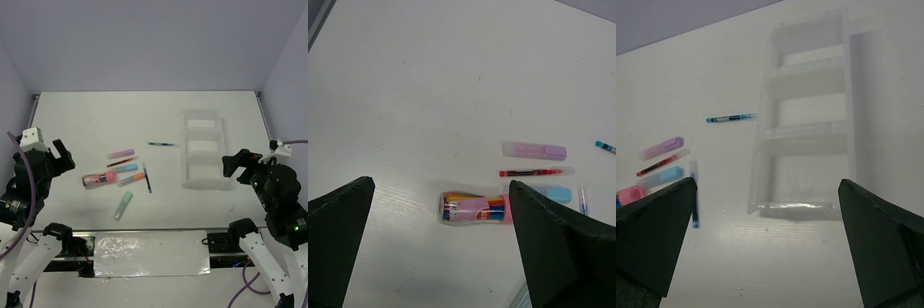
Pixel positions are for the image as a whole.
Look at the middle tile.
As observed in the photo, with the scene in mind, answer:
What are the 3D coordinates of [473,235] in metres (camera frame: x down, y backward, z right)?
(0.125, -0.387, 0.017)

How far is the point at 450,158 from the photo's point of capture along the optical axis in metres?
0.414

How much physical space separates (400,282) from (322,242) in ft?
0.978

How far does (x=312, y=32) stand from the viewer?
42.8 cm

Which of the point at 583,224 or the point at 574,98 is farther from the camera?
the point at 574,98

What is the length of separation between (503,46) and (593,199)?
0.334m

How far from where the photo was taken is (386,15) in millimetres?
467

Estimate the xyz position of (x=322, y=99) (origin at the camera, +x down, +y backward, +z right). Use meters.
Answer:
(-0.089, -0.395, -0.227)

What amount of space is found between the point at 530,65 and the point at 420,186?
325mm

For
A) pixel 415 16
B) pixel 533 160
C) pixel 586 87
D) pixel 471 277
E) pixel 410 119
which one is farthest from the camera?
pixel 586 87

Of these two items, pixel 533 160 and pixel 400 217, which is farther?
pixel 533 160

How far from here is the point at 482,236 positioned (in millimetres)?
390

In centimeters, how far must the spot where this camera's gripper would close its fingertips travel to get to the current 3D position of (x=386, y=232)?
25.2

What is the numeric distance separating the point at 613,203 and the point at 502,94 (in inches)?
10.95

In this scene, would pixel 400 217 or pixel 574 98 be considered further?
pixel 574 98

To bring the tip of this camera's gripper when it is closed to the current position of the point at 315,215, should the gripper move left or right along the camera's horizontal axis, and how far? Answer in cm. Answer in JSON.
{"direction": "left", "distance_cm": 3.8}

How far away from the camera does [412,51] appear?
45.6 cm

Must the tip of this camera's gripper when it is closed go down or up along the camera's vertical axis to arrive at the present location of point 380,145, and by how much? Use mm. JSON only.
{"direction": "up", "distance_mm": 32}

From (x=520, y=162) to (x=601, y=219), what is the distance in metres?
0.171

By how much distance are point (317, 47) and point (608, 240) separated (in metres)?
0.500

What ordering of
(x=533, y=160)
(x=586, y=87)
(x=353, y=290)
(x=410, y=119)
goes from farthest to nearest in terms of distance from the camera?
(x=586, y=87), (x=533, y=160), (x=410, y=119), (x=353, y=290)

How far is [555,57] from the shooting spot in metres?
0.526

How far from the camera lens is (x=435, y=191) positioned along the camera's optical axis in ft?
1.289

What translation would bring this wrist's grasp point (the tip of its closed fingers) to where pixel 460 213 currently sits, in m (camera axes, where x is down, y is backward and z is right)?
(0.066, -0.203, 0.011)

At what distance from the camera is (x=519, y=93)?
1.575 ft

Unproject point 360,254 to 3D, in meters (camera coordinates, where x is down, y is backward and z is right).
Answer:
(0.142, -0.346, -0.143)

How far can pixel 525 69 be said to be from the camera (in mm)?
500
